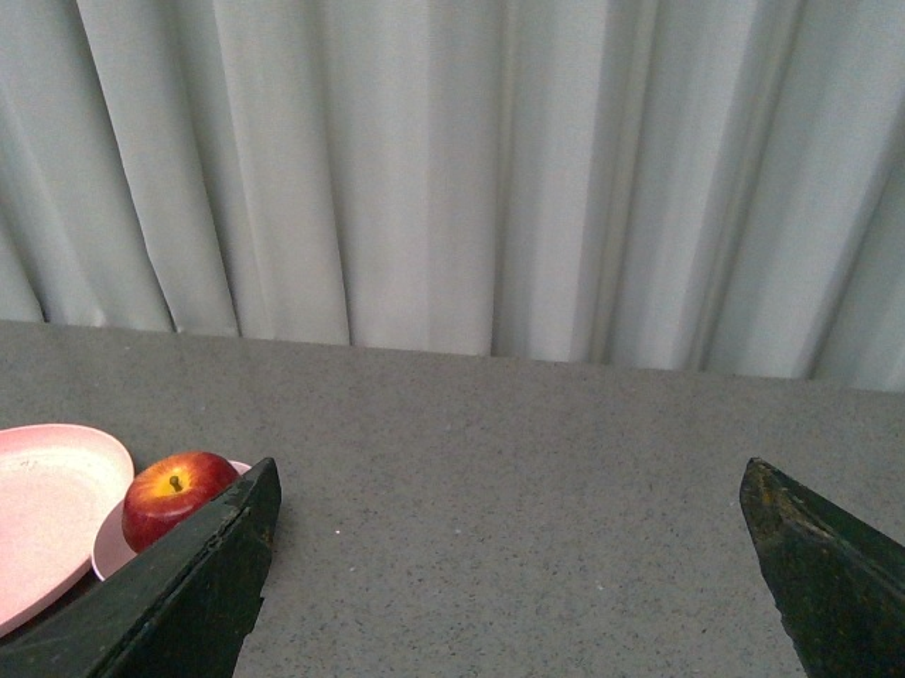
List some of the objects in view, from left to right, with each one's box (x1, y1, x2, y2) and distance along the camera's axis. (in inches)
white curtain: [0, 0, 905, 390]; 21.9 in
pink plate: [0, 424, 134, 637]; 19.2 in
red apple: [122, 451, 239, 552]; 14.9 in

